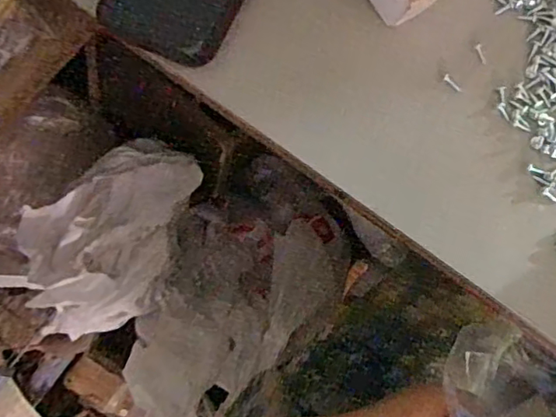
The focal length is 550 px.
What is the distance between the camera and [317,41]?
0.388 metres

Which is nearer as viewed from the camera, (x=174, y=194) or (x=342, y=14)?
(x=342, y=14)

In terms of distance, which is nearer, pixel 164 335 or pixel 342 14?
pixel 342 14

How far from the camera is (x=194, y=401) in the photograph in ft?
2.212

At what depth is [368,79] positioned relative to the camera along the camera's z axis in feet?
1.245

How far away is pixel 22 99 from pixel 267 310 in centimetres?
35.2

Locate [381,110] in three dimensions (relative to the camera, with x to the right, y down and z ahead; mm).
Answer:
(74, -69, 376)

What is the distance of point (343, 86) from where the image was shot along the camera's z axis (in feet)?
1.260

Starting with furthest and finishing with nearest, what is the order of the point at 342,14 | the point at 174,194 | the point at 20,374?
the point at 20,374 > the point at 174,194 > the point at 342,14

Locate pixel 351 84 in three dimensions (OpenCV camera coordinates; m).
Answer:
(0.054, -0.088, 0.383)

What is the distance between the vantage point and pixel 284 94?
39.3 cm

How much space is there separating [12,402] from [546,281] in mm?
862

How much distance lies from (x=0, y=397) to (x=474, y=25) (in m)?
0.870

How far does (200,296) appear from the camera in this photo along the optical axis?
0.765m

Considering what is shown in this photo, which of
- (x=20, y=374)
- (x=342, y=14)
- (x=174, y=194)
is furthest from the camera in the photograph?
(x=20, y=374)

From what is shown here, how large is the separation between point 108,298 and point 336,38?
1.552 feet

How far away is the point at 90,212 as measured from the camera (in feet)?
2.420

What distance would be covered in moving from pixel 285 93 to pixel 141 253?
15.64 inches

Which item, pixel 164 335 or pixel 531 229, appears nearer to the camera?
pixel 531 229

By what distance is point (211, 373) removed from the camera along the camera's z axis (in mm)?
688

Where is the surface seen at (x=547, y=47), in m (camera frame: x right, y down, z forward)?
(0.182, -0.110, 0.338)

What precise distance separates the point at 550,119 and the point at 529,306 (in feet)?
0.407

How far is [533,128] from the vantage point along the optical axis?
0.333m
